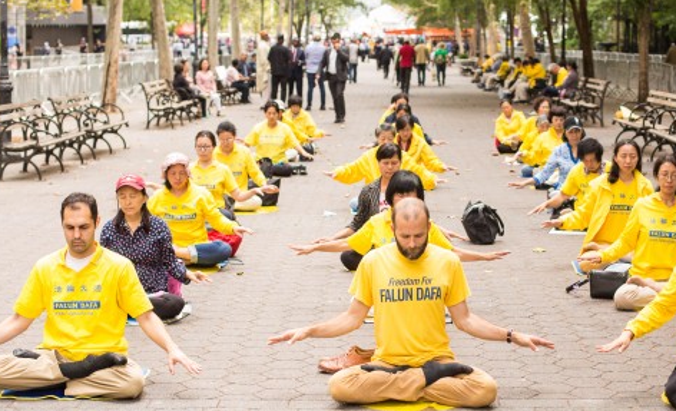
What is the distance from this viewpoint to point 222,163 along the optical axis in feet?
45.9

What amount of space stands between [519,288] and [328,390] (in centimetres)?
379

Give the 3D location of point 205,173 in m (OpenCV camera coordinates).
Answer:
(-1.29, -0.31, 13.04)

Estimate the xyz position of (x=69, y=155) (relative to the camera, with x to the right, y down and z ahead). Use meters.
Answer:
(-4.68, -0.87, 23.41)

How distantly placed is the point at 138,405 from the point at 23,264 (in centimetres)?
522

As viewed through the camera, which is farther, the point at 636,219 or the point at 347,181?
the point at 347,181

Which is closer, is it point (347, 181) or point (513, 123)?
point (347, 181)

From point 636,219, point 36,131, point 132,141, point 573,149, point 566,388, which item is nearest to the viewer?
point 566,388

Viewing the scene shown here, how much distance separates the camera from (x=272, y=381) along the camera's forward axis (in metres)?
8.11

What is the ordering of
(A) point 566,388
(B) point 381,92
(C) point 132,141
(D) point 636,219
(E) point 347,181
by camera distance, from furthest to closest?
(B) point 381,92 → (C) point 132,141 → (E) point 347,181 → (D) point 636,219 → (A) point 566,388

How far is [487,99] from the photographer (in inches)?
1686

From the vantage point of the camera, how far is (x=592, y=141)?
12.5 m

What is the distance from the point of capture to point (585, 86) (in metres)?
32.5

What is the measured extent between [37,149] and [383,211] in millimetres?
10690

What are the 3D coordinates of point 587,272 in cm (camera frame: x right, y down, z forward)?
(209, 56, 1103)

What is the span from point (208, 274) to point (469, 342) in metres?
3.40

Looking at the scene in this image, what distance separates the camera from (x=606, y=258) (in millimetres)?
9626

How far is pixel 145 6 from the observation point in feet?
255

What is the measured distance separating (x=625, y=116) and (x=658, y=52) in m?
26.9

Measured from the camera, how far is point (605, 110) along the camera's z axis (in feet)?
118

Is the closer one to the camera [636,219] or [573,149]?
[636,219]

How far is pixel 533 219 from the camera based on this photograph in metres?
15.3

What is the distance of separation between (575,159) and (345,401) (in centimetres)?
857
